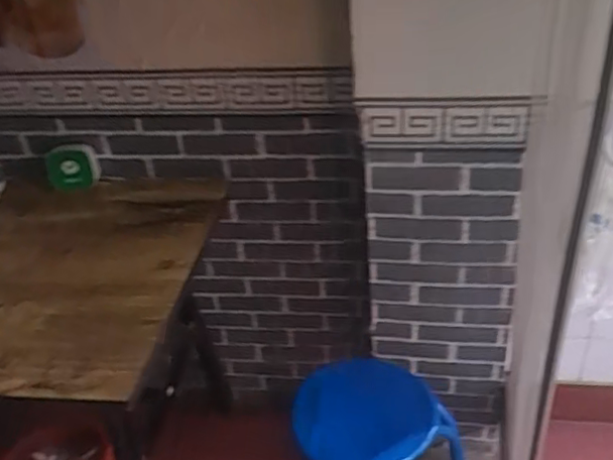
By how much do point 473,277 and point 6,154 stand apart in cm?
97.8

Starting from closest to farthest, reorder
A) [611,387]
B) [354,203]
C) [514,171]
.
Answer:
[514,171] → [354,203] → [611,387]

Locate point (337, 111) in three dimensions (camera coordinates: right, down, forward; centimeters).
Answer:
(5.6, -21.3, 111.4)

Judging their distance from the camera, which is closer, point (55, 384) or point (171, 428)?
point (55, 384)

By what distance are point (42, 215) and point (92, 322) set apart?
0.369 m

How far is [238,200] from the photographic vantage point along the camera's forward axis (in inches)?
52.96

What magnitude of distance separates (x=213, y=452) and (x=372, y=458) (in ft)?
2.273

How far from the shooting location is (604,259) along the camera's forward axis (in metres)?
1.239

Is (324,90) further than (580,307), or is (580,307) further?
(580,307)

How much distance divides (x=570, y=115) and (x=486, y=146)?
0.152 m

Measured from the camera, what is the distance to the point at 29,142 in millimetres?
1257

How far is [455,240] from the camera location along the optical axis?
4.007 ft

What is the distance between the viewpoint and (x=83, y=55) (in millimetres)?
1138

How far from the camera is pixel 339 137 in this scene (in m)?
1.165

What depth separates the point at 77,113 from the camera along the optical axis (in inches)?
47.44

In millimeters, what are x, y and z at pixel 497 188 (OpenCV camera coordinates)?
(350, -77, 1122)

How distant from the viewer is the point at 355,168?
1.147 m

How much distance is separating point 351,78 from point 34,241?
27.98 inches

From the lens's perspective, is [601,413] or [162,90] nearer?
[162,90]

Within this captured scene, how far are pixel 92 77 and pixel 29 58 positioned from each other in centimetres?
12.0

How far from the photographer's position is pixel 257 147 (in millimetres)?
1271

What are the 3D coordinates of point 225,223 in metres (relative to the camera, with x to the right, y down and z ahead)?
(-0.179, -0.015, 1.384)

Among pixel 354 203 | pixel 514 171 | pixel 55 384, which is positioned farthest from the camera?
pixel 354 203
